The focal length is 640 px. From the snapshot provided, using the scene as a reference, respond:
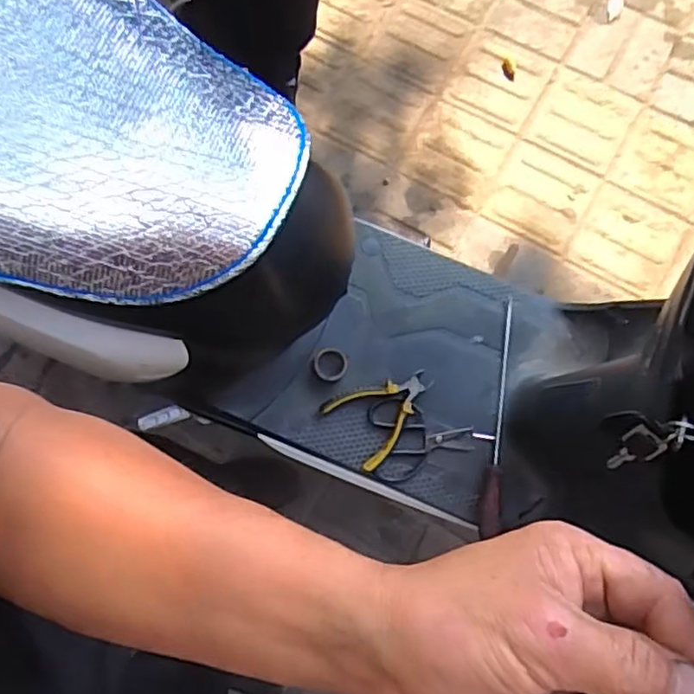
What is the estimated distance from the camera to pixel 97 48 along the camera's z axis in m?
0.585

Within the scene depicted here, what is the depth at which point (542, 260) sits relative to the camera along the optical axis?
4.269ft

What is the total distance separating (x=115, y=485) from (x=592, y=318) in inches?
31.89

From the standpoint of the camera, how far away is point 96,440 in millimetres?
301

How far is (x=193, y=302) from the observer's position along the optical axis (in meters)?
0.567

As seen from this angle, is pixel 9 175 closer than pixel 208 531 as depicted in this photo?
No

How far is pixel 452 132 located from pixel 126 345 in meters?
0.944

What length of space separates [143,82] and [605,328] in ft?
2.253

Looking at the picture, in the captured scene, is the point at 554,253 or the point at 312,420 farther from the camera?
the point at 554,253

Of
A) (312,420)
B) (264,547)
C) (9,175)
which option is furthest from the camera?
(312,420)

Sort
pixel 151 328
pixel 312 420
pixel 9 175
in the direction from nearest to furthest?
1. pixel 9 175
2. pixel 151 328
3. pixel 312 420

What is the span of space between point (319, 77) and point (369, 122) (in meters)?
0.153

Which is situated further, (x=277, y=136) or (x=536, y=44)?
(x=536, y=44)

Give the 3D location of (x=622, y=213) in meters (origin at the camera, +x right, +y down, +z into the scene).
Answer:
(0.556, -0.270, 1.324)

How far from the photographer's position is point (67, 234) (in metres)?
0.554

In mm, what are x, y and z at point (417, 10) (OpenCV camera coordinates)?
(152, -736, 1434)

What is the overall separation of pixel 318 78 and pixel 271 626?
1.343 metres

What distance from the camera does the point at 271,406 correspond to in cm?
87.3

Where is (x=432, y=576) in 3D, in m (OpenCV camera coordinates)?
(0.031, 0.085, 0.237)

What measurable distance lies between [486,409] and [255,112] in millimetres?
514

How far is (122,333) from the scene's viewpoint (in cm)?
66.2

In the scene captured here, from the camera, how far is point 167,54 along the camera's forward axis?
23.74 inches

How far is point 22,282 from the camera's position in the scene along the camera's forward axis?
56.2 centimetres
